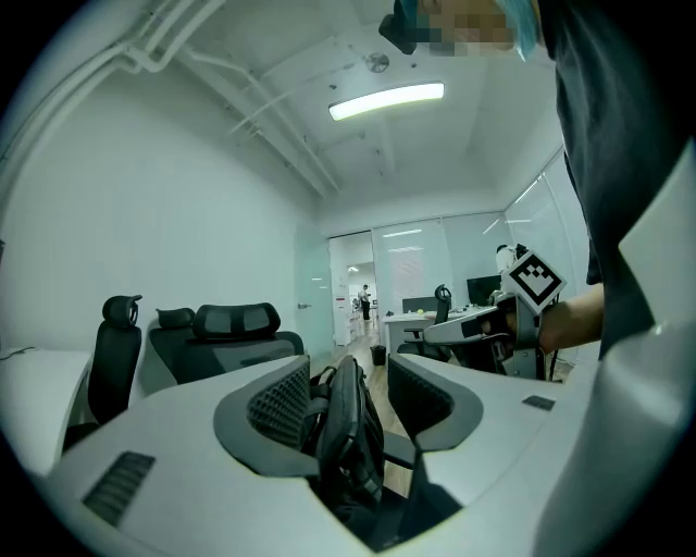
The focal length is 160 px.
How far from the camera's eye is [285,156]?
2211 millimetres

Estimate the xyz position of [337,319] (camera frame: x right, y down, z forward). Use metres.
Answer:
(-0.224, 1.004, 3.584)

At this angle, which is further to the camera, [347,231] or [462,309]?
[347,231]

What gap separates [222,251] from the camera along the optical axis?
149.2 cm

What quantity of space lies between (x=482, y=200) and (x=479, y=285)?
168.1 centimetres

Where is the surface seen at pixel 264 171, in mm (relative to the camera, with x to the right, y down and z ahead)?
(-1296, -1617, 2161)

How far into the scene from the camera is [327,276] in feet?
10.968

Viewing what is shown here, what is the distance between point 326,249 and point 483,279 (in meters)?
2.976

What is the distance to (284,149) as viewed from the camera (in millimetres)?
2152

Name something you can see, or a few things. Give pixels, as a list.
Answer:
- bag (349,424)

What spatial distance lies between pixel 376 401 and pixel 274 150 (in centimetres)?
406.6

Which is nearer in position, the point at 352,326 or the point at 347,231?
the point at 347,231

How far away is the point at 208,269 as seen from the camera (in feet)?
4.331

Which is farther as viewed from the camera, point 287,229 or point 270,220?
point 287,229

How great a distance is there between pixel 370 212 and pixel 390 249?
2.952 feet

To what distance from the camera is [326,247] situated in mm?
3452

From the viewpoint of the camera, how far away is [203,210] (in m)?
1.277

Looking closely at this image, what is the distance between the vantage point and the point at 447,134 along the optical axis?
2.230m
